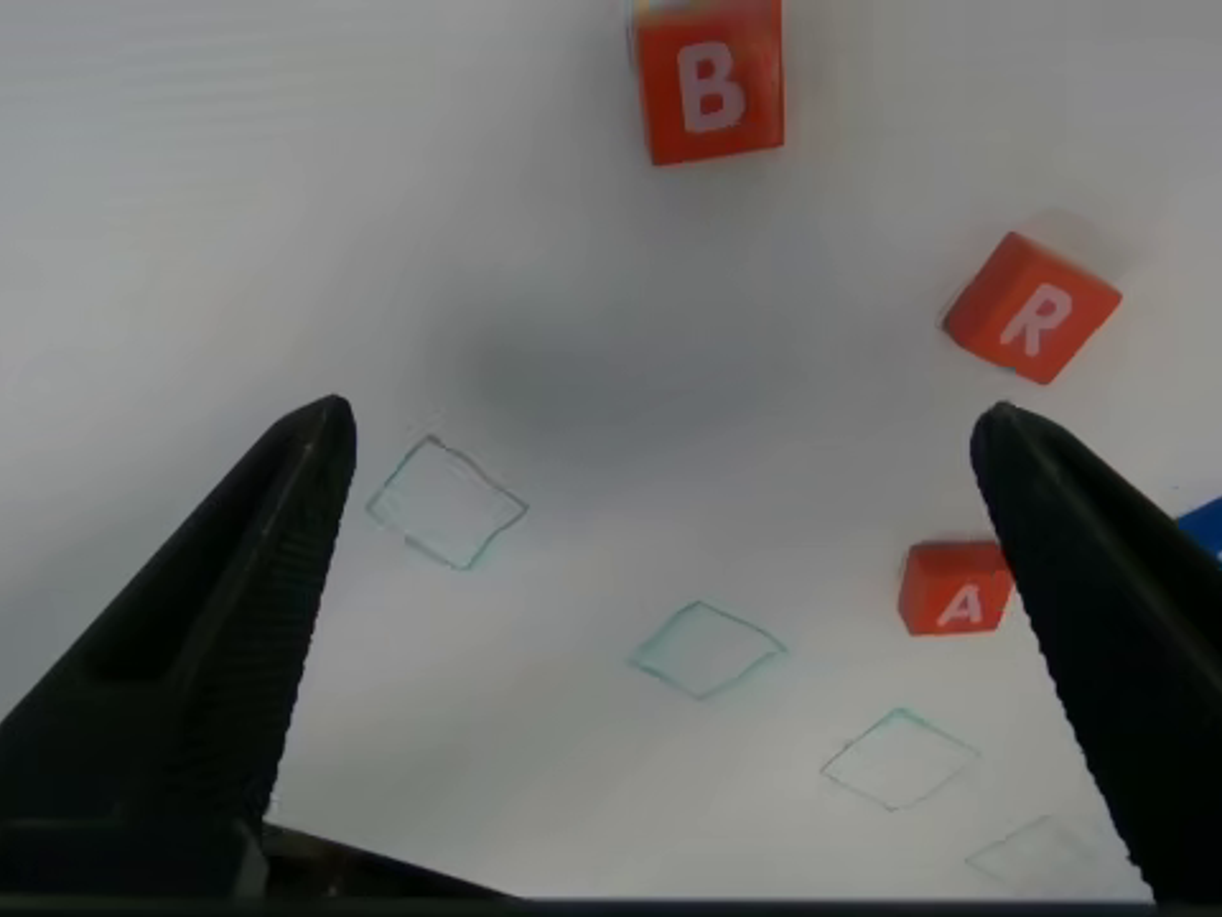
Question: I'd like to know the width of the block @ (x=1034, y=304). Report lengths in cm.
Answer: around 3.2 centimetres

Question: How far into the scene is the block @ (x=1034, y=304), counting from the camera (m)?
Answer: around 0.205 metres

